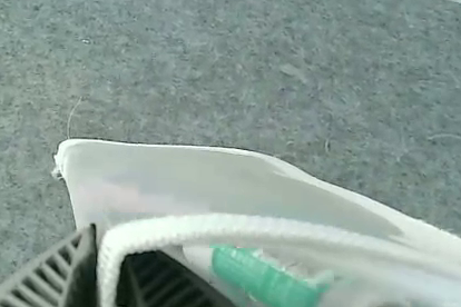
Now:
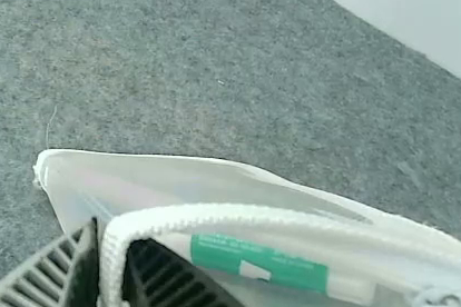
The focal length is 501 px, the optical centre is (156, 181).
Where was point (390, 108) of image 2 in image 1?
[262, 15]
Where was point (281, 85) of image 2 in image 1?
[147, 25]
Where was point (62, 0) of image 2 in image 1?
out of view
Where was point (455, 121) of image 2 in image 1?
[329, 9]
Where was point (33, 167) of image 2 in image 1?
moved
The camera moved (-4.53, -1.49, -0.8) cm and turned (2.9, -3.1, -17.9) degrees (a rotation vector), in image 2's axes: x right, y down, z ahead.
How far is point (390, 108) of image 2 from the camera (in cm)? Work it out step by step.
Same point in image 1: (262, 15)
Lens distortion: small
Corrected for the turn = (262, 15) rotated by (-2.9, 3.1, 17.9) degrees = (331, 85)
Disparity in x = 331 - 390 = -59 px
Pixels from centre = 331 - 156 = 175 px
Depth = (focal length * move right - pixels from centre * move ahead) / disparity = (501 * (-4.53) - 175 * (-0.8)) / (-59) = (-2269.53 - (-140)) / (-59) = -2129.53 / (-59) = 36.1 cm
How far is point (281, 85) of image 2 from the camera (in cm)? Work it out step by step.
Same point in image 1: (147, 25)
Lens distortion: small
Corrected for the turn = (147, 25) rotated by (-2.9, 3.1, 17.9) degrees = (218, 60)
Disparity in x = 218 - 281 = -63 px
Pixels from centre = 218 - 156 = 62 px
Depth = (focal length * move right - pixels from centre * move ahead) / disparity = (501 * (-4.53) - 62 * (-0.8)) / (-63) = (-2269.53 - (-49.6)) / (-63) = -2219.93 / (-63) = 35.2 cm
